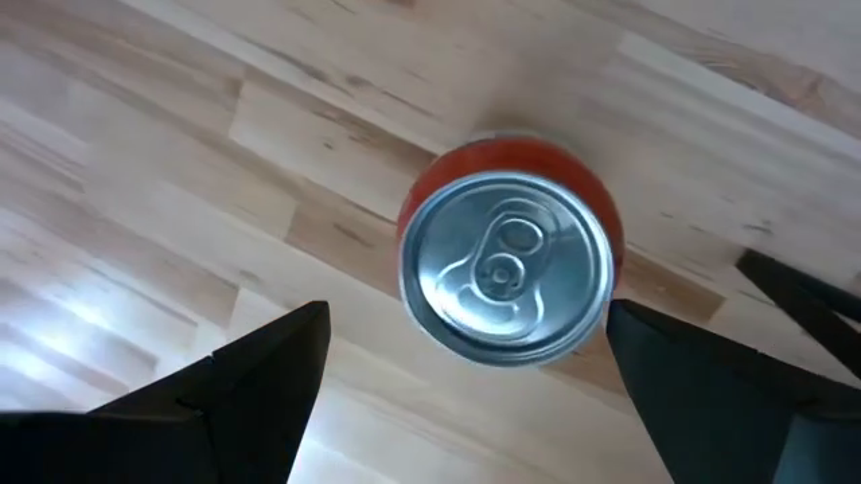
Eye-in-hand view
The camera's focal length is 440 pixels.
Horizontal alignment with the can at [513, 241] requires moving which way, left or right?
Confirmed: right.
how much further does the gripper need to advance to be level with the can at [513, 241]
Around 9 mm to go.
